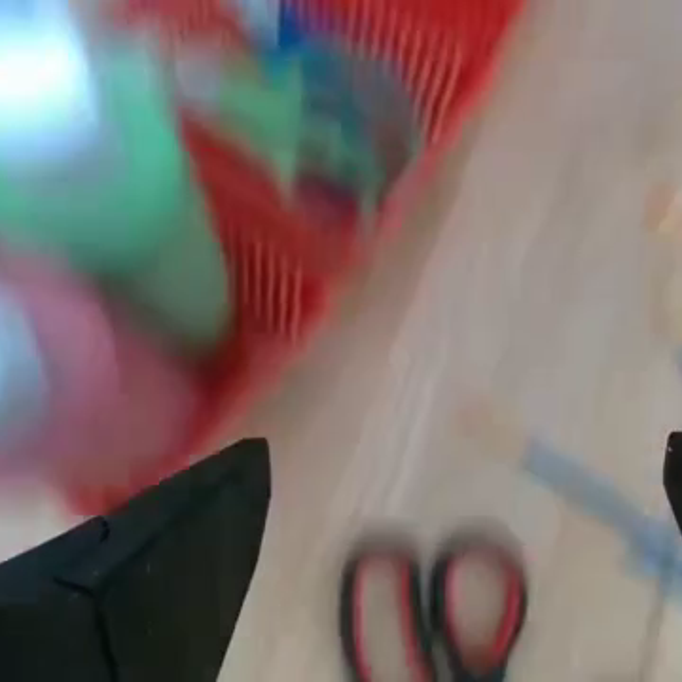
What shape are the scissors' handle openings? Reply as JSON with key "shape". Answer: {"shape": "oval"}
Along the gripper's forward direction, how far do the fingertips have left to the red scissors at [440, 607]? Roughly is fine. Answer: 100 mm
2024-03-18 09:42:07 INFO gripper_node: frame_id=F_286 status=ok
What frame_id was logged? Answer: F_286
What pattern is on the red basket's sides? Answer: Its sides have rows of narrow parallel slats or slots.
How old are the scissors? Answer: Can't tell from the photo.
wrist view, fingers at the red scissors at [440, 607], up or down? Answer: down
